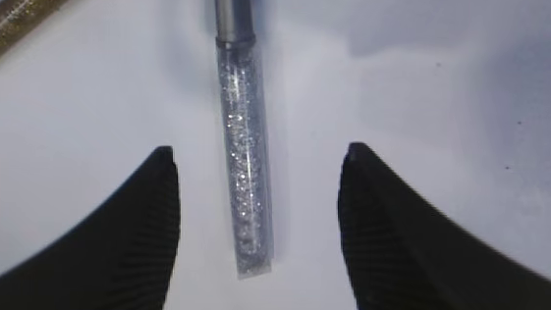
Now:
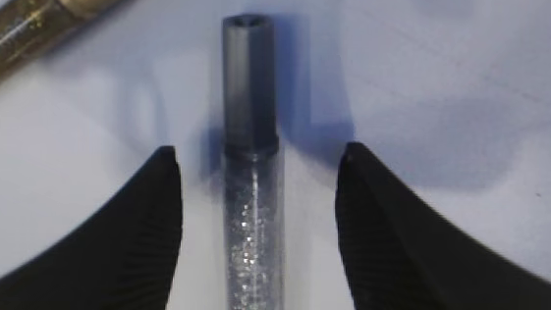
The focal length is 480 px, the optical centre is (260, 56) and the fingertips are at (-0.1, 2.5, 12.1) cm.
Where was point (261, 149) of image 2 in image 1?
[243, 39]
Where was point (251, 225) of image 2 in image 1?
[241, 99]
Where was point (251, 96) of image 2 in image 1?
[234, 0]
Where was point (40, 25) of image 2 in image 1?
out of view
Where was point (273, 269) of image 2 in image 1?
[258, 133]
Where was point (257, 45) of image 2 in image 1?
out of view
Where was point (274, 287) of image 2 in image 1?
[260, 149]
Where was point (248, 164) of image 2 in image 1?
[235, 52]
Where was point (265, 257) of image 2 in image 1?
[252, 122]
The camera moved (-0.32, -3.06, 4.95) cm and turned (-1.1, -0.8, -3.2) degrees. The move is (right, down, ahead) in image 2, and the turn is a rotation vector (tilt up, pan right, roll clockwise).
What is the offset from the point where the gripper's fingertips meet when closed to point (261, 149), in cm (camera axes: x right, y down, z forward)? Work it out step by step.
Match in image 1: (243, 39)
Lens distortion: small
Without the rotation = (243, 39) rotated by (1.1, 0.8, 3.2) degrees = (251, 29)
Shift in y = 29 − 149 = -120 px
Pixels from centre = 29 − 56 = -27 px
Depth = (focal length × move down − pixels from centre × move ahead) / shift = (480 × (-3.06) − (-27) × 4.95) / (-120) = (-1468.8 − (-133.65)) / (-120) = -1335.15 / (-120) = 11.1 cm
Right of the camera = (x − centre x) × depth / focal length = (261 − 260) × 11.1 / 480 = 0.0 cm
Down from the camera = (y − centre y) × depth / focal length = (149 − 56) × 11.1 / 480 = 2.2 cm
Offset = (right, down, depth) − fingertips = (0.0, 2.2, 11.1) − (-0.1, 2.5, 12.1) = (0.1, -0.3, -1.0) cm
Between the fingers? yes
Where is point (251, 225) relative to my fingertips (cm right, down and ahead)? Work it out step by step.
Match in image 1: (241, 99)
Lens distortion: small
Without the rotation = (241, 99) rotated by (1.1, 0.8, 3.2) degrees = (246, 89)
Shift in y = 89 − 225 = -136 px
Pixels from centre = 89 − 56 = 33 px
Depth = (focal length × move down − pixels from centre × move ahead) / shift = (480 × (-3.06) − 33 × 4.95) / (-136) = (-1468.8 − 163.35) / (-136) = -1632.15 / (-136) = 12.0 cm
Right of the camera = (x − centre x) × depth / focal length = (251 − 260) × 12.0 / 480 = -0.2 cm
Down from the camera = (y − centre y) × depth / focal length = (225 − 56) × 12.0 / 480 = 4.2 cm
Offset = (right, down, depth) − fingertips = (-0.2, 4.2, 12.0) − (-0.1, 2.5, 12.1) = (-0.1, 1.7, -0.1) cm
Between the fingers? maybe
